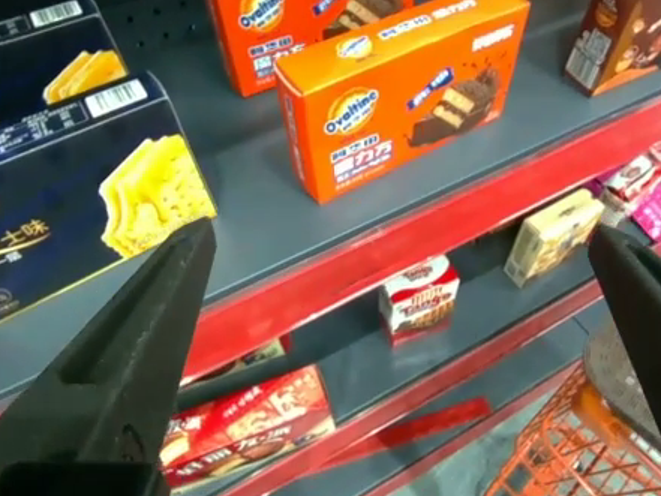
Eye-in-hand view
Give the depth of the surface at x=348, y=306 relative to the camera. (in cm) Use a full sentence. From the viewpoint of this photo, the surface at x=348, y=306 is 78cm away.
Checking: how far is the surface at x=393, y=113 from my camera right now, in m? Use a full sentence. The surface at x=393, y=113 lies at roughly 0.33m from the camera.
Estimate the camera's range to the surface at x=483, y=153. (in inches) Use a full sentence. Relative to the camera, the surface at x=483, y=153 sits at a depth of 15in.
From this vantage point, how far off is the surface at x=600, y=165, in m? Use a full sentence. The surface at x=600, y=165 sits 0.41m from the camera.
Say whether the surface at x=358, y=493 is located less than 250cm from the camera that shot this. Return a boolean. true
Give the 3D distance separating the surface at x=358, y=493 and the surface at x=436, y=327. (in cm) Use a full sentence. Measured point to point, the surface at x=358, y=493 and the surface at x=436, y=327 are 49cm apart.
